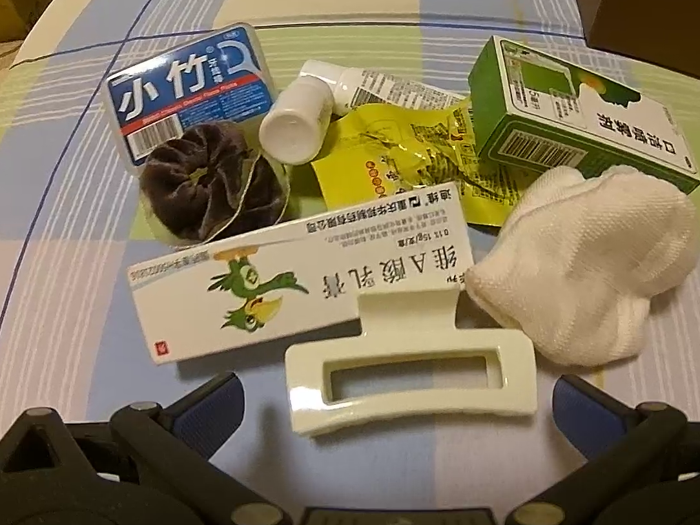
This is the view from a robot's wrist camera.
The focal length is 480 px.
Do you know how wide the green-and-white cardboard box at x=287, y=279 is in m?
0.039 m
Please tell me the depth of the green-and-white cardboard box at x=287, y=279 as seen from the camera. Use m.
0.165 m
What's the camera depth reading for the white cloth in m?
0.159 m
Find the distance between the dark scrunchie and the camera. Use m.
0.191 m
